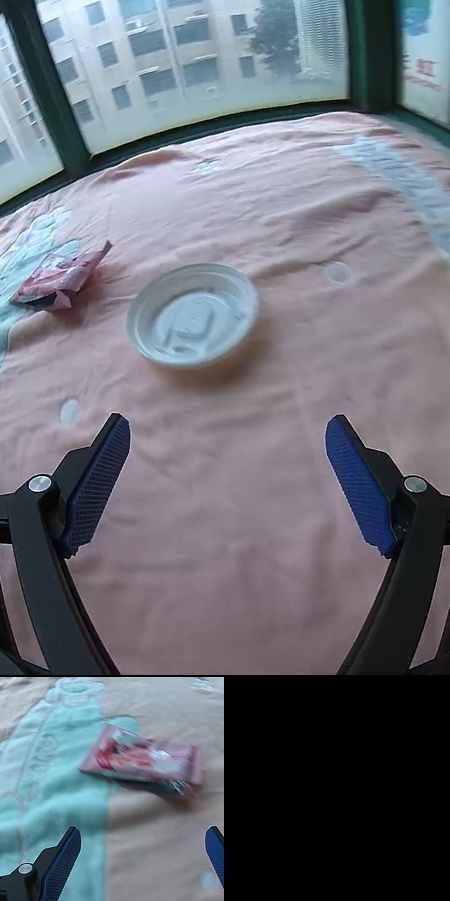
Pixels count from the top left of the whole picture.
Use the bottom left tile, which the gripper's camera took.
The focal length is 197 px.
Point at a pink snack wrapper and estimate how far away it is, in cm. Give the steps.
Location: (142, 757)
Edge pixels: (93, 747), (202, 774)
Span in pixels = √((202 - 93)² + (774 - 747)²) = 112 px
Actual span ≈ 13.0 cm
Depth = focal length · actual span / span in pixels = 197 · 13.0 / 112 = 22.9 cm
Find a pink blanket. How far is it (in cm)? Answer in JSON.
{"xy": [174, 705], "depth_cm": 30.4}
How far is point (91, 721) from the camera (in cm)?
26.0
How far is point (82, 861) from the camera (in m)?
0.168
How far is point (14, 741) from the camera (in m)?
0.224
